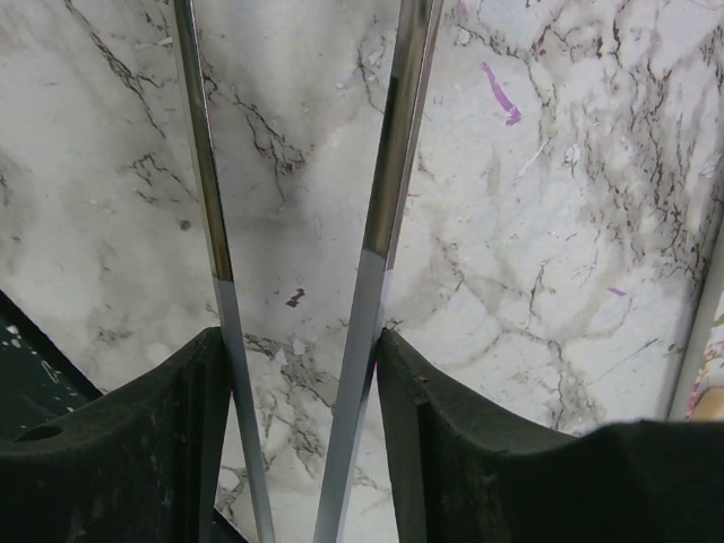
| closer to viewer the surface at <69, 100> vs the surface at <712, 92> | surface at <69, 100> |
| the surface at <172, 138> compared to the surface at <632, 369>, nearer | surface at <172, 138> |
| farther from camera (the surface at <508, 401> vs the surface at <270, 177>) | surface at <508, 401> |
| true distance the surface at <270, 177> to the surface at <712, 92> (centimetres) | 17.2 |
